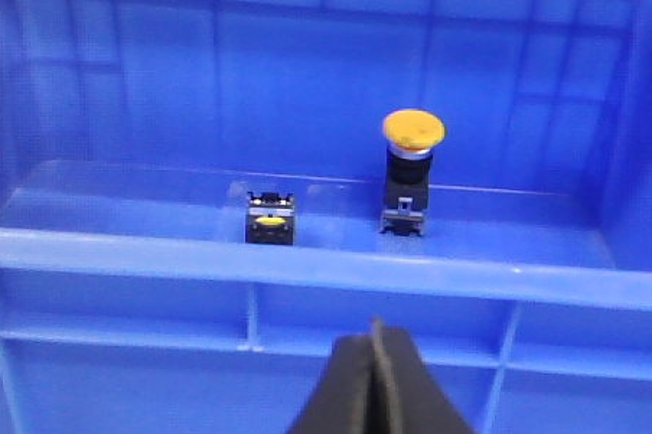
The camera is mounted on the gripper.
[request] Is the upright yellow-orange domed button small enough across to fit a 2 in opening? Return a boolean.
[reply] true
